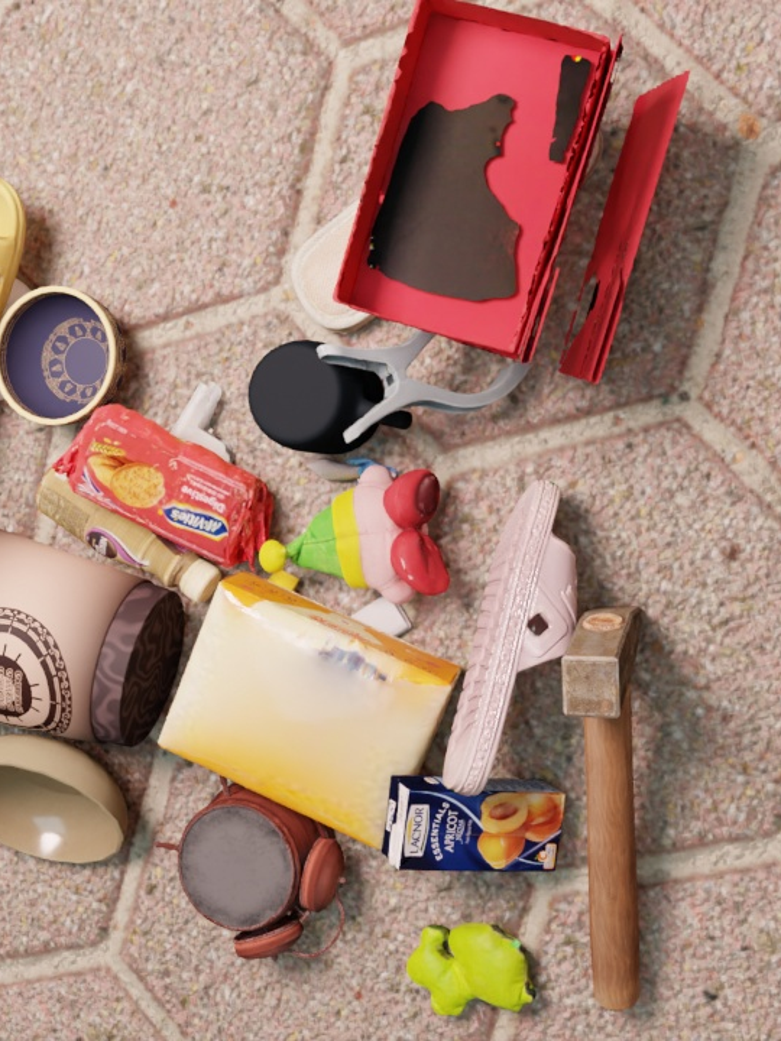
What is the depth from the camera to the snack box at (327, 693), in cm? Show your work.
Opposite edges: (187, 657), (422, 760)
Physical span parallel to the image plane ≈ 19.8 cm
Span in pixels = √((422 − 187)² + (760 − 657)²) = 257 px
Focal length ≈ 1330 px
Depth = focal length × physical span ÷ span in pixels = 1330 × 19.8 ÷ 257 = 102.5 cm
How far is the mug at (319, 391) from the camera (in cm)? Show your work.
Opposite edges: (267, 353), (407, 428)
Physical span parallel to the image plane ≈ 12.1 cm
Span in pixels = √((407 − 267)² + (428 − 353)²) = 159 px
Depth = focal length × physical span ÷ span in pixels = 1330 × 12.1 ÷ 159 = 101.2 cm
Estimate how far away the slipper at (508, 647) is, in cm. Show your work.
Opposite edges: (552, 482), (474, 794)
Physical span parallel to the image plane ≈ 23.2 cm
Span in pixels = √((552 − 474)² + (794 − 482)²) = 322 px
Depth = focal length × physical span ÷ span in pixels = 1330 × 23.2 ÷ 322 = 95.8 cm
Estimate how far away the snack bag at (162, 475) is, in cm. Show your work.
Opposite edges: (76, 436), (267, 538)
Physical span parallel to the image plane ≈ 17.0 cm
Span in pixels = √((267 − 76)² + (538 − 436)²) = 217 px
Depth = focal length × physical span ÷ span in pixels = 1330 × 17.0 ÷ 217 = 104.2 cm
